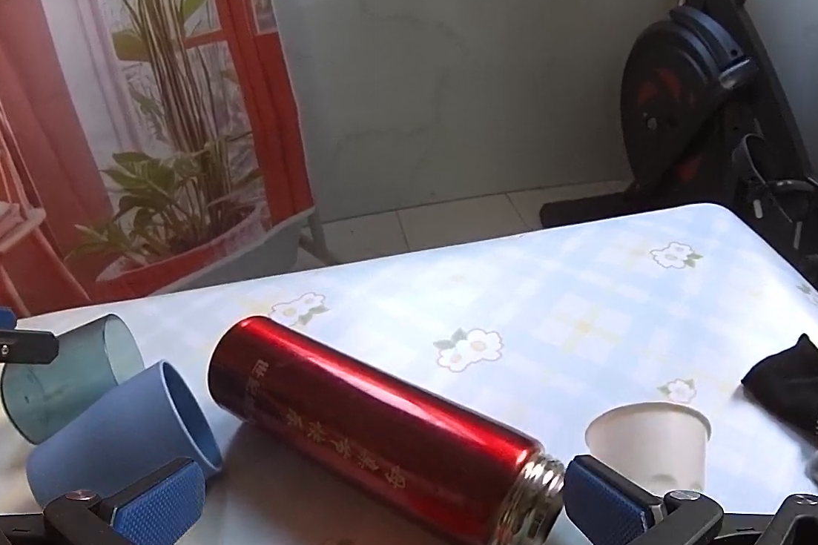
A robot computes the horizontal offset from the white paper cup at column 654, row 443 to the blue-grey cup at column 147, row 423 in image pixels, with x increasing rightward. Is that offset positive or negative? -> Negative
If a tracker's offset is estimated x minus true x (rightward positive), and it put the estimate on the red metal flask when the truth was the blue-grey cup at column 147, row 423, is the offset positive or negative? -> Positive
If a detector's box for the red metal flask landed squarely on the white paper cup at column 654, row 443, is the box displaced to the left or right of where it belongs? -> Right
